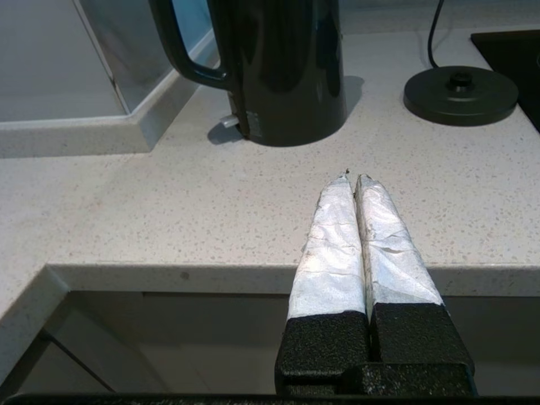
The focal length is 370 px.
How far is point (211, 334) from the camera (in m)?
0.41
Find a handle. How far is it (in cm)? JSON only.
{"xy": [208, 76], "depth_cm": 34.5}
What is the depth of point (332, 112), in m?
0.41
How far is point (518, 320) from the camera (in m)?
0.35
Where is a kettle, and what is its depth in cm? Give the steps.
Location: (278, 73)
Endpoints: (180, 73), (342, 73)
Span in the image = 342 - 180 = 162 px
True span ≈ 16.7 cm
Depth = focal length * true span / span in the image = 370 * 16.7 / 162 = 38.1 cm
